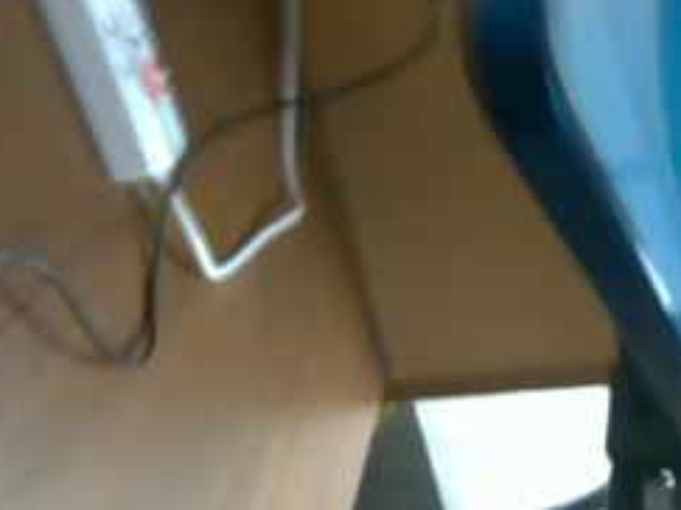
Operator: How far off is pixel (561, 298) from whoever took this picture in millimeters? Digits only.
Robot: 952
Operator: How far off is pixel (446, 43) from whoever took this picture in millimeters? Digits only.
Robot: 867
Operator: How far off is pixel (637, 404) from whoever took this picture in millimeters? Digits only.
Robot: 235
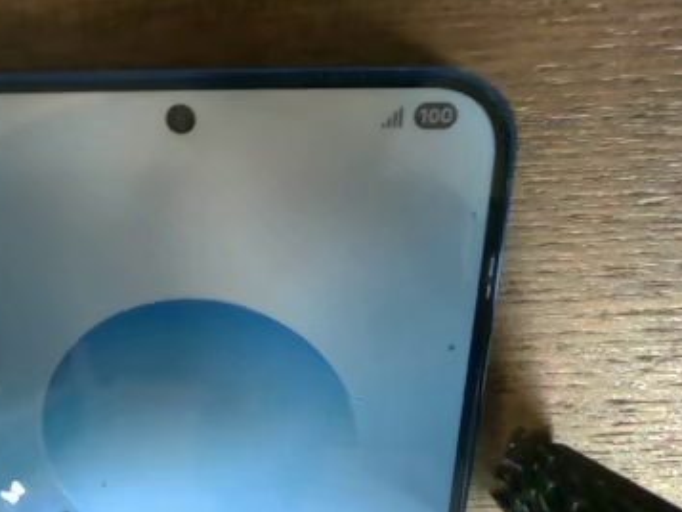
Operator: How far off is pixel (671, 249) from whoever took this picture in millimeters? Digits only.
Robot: 93
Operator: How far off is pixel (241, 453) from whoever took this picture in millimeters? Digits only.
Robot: 90
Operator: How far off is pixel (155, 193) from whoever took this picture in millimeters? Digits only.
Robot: 75
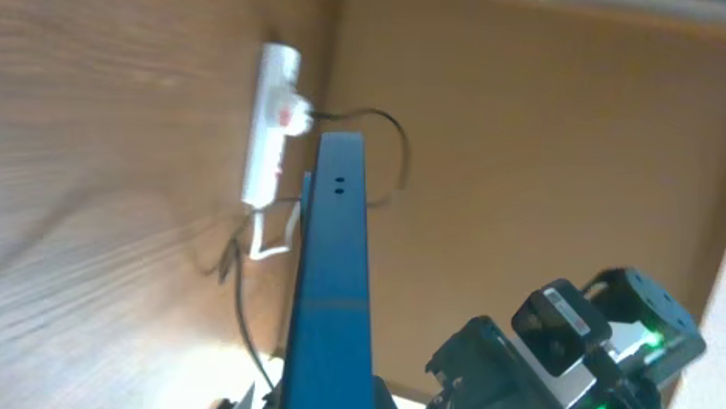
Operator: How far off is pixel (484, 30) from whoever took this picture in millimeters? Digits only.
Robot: 974
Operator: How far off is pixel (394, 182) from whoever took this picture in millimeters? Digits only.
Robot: 1021
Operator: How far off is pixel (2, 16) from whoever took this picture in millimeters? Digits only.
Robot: 245
